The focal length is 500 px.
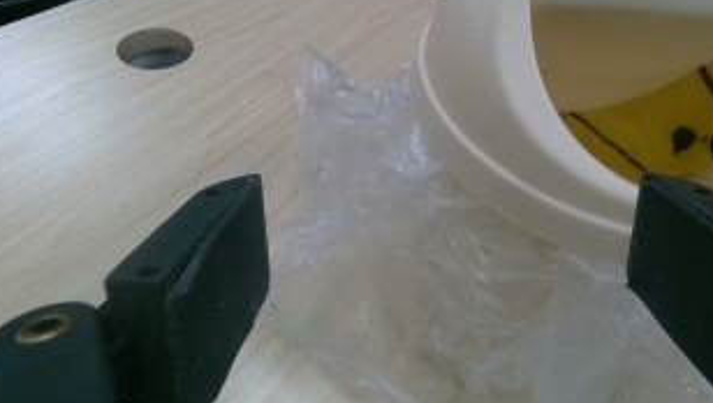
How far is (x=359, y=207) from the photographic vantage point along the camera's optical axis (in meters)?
0.186

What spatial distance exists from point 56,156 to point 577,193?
0.279 m

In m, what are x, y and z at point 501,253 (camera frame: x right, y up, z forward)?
(0.046, -0.016, 0.156)

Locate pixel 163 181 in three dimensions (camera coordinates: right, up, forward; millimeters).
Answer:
(-107, 11, 290)

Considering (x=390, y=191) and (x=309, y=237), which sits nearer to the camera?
(x=390, y=191)

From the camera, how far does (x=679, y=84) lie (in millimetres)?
205

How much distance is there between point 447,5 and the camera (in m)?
0.154

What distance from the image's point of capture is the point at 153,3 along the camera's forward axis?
1.305ft

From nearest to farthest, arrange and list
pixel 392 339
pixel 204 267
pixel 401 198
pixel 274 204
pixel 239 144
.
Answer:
pixel 204 267 → pixel 401 198 → pixel 392 339 → pixel 274 204 → pixel 239 144

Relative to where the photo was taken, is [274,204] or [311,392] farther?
[274,204]

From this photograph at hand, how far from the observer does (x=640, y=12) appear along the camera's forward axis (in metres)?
0.122

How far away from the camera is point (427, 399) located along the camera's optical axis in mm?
227

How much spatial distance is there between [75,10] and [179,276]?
15.34 inches

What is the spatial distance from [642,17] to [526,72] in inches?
1.35

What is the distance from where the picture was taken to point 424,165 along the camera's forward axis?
161 mm

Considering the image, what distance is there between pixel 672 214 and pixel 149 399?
0.276 feet

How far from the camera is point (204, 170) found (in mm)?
298

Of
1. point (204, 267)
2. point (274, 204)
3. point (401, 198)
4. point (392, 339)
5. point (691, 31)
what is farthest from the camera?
point (274, 204)

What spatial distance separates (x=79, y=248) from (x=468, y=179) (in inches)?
8.00

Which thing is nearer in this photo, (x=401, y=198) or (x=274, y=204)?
(x=401, y=198)

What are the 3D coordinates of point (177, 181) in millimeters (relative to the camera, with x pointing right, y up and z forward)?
(-100, 11, 291)

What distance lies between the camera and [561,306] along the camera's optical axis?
0.152 m

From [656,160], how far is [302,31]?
0.278 m
